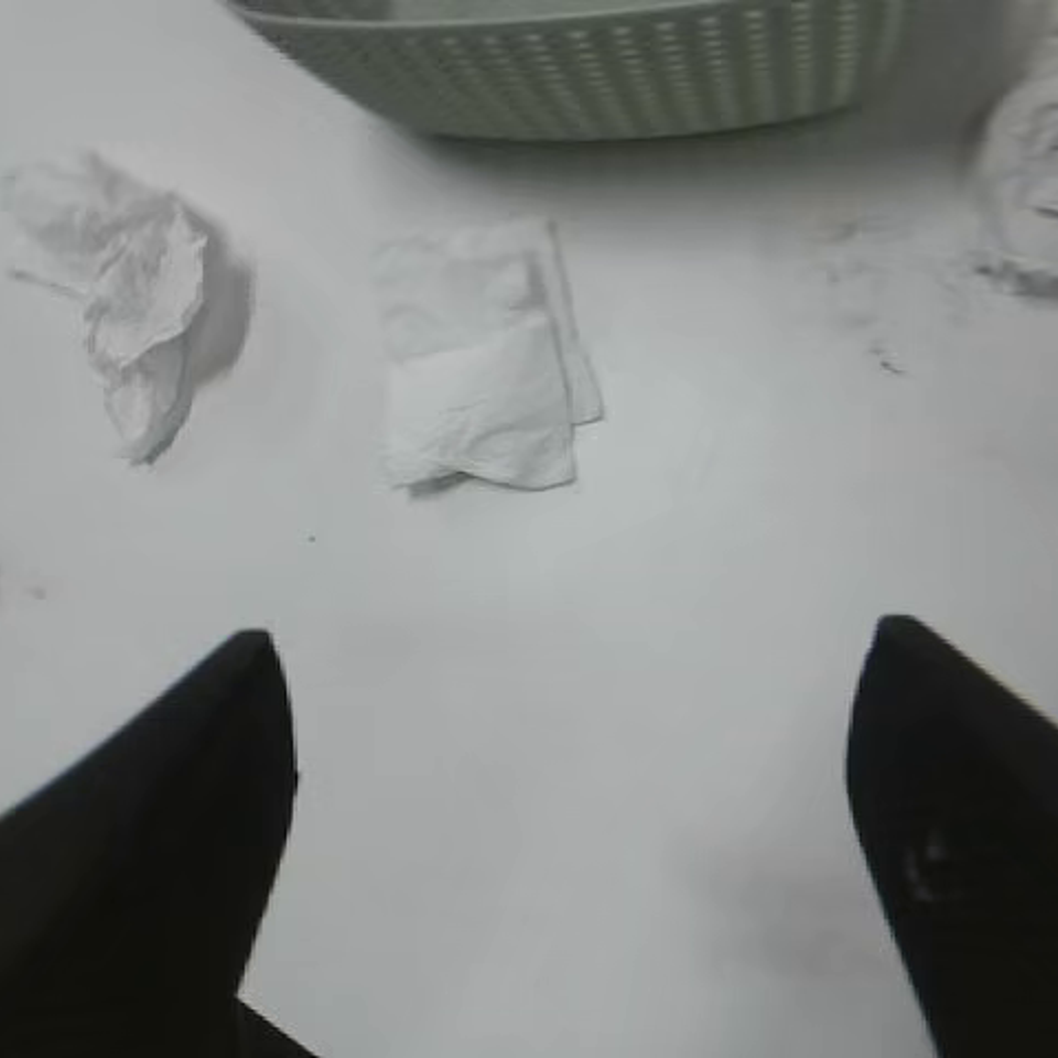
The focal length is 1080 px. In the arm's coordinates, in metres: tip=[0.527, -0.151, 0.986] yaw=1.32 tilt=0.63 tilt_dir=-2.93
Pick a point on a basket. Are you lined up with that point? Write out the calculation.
Basket: at (580, 67)
Where the gripper would land if it went straight down: (777, 656)
Error right in the picture ≈ -0.039 m
Error up in the picture ≈ 0.155 m
Picture right, in the arm's axes = (cos(yaw), sin(yaw)) = (cos(1.32), sin(1.32)) = (0.248, 0.969)
Picture up, in the arm's axes = (-sin(yaw), cos(yaw)) = (-0.969, 0.248)
Move = error right × picture right + error up × picture up = -0.039 × (0.248, 0.969) + 0.155 × (-0.969, 0.248) = (-0.160, 0.001) m
Target = tip + move = (0.527, -0.151) + (-0.160, 0.001) = (0.367, -0.150) m
Length of the move = √((-0.160)² + 0.001²) = 0.160 m
Lined up (within 0.02 m)? 0.160 ≥ 0.02, so no
